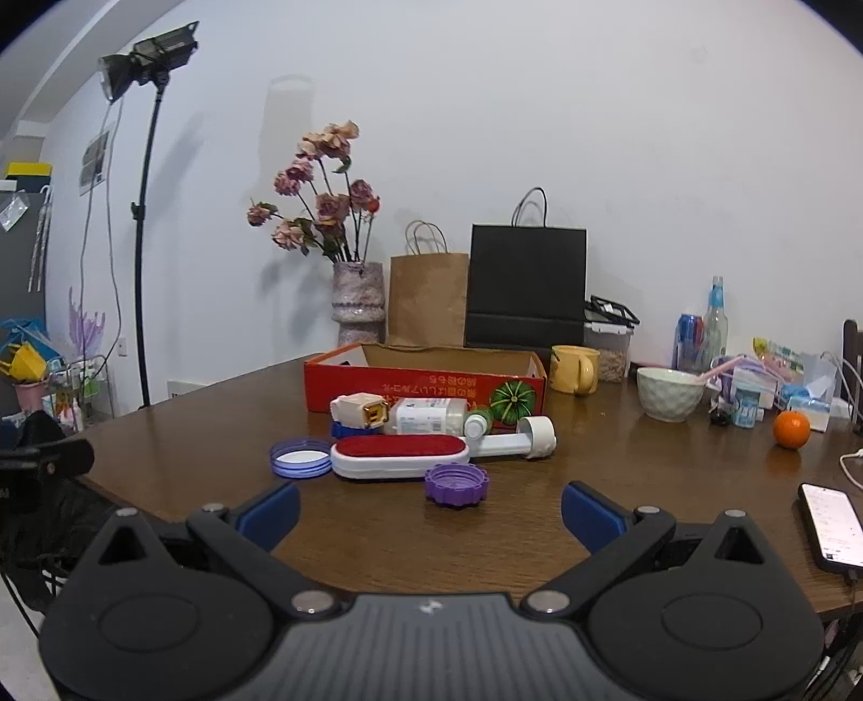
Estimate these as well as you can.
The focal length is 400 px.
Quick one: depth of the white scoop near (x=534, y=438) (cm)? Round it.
40
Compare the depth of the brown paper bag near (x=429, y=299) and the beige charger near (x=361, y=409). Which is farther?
brown paper bag
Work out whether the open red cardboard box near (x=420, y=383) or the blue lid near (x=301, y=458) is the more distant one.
open red cardboard box
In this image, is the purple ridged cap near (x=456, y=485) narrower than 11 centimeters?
Yes.
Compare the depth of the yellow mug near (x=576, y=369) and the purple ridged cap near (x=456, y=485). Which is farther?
yellow mug
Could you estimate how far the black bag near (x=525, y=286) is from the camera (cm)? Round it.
80
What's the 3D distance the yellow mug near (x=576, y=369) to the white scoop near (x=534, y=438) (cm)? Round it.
33
